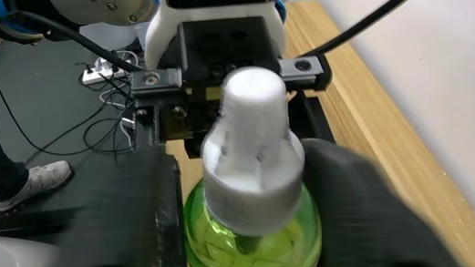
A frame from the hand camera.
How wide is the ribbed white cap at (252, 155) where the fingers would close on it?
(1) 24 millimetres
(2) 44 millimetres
1
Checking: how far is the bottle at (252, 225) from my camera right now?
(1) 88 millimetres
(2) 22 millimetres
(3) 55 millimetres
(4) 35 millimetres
1
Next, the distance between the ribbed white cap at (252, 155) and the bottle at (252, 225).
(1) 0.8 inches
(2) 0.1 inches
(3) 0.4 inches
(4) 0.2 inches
1
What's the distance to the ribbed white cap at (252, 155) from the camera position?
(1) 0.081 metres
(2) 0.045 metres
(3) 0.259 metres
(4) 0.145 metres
1
